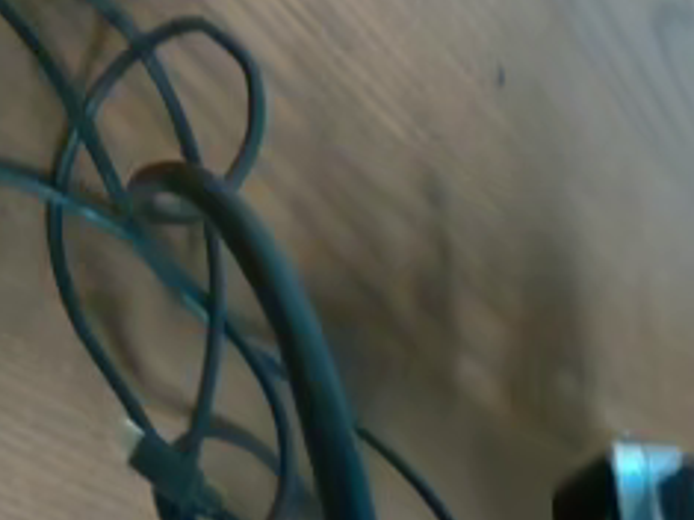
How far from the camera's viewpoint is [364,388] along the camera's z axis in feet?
1.29

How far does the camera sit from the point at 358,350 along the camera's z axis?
38.9 cm

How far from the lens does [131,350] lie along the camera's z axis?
1.030 ft

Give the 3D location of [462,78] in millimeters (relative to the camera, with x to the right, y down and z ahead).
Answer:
(50, -79, 426)

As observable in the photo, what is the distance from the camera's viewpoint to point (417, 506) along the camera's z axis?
0.42 meters

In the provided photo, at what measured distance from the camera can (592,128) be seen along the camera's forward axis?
50.3 centimetres

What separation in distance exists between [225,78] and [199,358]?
98 millimetres

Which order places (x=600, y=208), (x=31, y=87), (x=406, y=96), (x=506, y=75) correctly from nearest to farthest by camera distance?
(x=31, y=87)
(x=406, y=96)
(x=506, y=75)
(x=600, y=208)

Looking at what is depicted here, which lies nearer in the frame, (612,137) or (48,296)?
(48,296)

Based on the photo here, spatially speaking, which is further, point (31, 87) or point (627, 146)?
point (627, 146)

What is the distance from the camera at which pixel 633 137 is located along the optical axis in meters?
0.54

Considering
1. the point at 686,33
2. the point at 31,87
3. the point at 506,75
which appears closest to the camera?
the point at 31,87

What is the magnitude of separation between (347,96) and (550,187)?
5.74 inches

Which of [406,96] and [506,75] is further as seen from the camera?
[506,75]

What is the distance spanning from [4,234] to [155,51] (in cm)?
7.9

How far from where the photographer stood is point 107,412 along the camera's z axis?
1.013ft

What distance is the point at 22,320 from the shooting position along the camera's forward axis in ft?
0.94

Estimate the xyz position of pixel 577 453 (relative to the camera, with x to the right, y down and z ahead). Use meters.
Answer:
(0.123, 0.104, 0.512)

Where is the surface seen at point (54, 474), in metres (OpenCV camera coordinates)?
(-0.092, 0.067, 0.296)

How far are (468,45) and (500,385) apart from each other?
0.16 metres

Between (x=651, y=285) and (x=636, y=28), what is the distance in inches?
5.71

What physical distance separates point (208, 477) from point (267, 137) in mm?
123

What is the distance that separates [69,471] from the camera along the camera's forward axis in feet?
0.98
